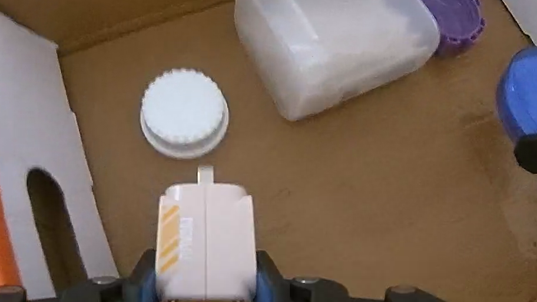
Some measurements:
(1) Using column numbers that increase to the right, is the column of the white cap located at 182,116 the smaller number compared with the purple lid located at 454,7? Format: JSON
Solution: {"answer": "yes"}
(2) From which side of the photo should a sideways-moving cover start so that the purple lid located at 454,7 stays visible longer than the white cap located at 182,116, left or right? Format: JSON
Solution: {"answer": "left"}
